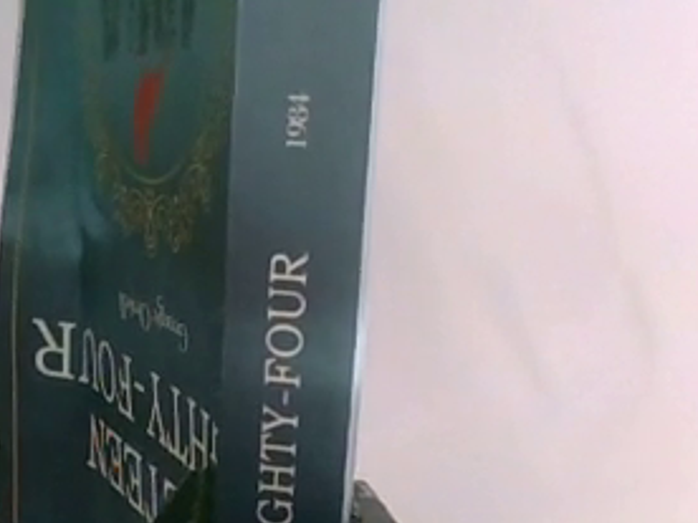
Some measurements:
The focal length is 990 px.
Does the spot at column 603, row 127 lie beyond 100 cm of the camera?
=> nope
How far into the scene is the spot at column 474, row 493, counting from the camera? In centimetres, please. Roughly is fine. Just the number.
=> 66
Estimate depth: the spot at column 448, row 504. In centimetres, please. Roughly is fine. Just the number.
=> 67
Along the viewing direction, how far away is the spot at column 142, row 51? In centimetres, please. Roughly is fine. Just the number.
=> 15
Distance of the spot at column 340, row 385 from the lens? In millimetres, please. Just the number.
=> 106
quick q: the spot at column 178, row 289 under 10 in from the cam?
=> yep
